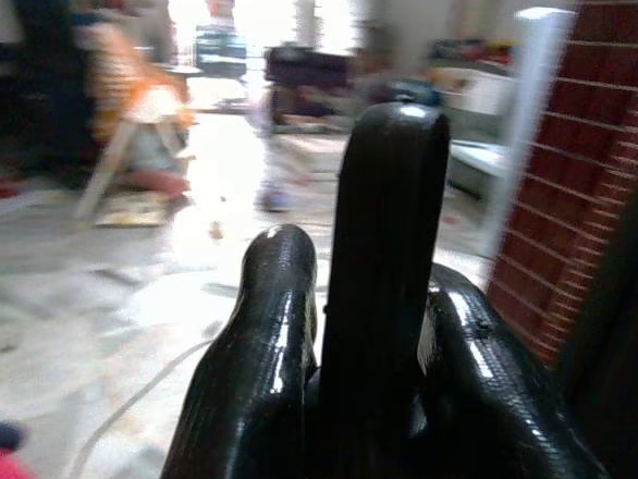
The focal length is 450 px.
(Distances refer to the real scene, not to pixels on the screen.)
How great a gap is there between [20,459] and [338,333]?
4.116ft

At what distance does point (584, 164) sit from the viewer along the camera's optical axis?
652 mm

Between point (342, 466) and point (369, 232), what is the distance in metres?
0.04

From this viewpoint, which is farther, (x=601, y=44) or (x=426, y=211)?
(x=601, y=44)

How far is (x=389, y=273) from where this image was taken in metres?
0.06

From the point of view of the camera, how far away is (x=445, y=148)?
68 millimetres

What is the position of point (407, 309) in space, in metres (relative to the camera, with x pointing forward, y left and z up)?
(0.064, -0.013, -0.010)

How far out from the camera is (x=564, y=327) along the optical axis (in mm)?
703

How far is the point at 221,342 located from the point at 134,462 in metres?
1.17

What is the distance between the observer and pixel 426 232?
2.52 inches

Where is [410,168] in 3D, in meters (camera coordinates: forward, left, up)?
(0.061, -0.013, 0.010)

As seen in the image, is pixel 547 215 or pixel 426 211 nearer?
pixel 426 211

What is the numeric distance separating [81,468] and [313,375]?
1182 millimetres

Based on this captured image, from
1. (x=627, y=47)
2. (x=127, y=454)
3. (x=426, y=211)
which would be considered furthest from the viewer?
(x=127, y=454)

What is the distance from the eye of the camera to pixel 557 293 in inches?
27.69

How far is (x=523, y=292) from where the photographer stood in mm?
769

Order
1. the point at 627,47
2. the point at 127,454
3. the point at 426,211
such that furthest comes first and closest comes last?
the point at 127,454 > the point at 627,47 > the point at 426,211

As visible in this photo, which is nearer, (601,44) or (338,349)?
(338,349)

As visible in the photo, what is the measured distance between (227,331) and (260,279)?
0.036ft

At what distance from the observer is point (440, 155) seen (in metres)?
0.07

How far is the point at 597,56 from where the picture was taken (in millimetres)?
639

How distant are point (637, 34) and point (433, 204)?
0.72 metres

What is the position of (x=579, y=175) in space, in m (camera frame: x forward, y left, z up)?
(0.658, -0.392, 0.096)
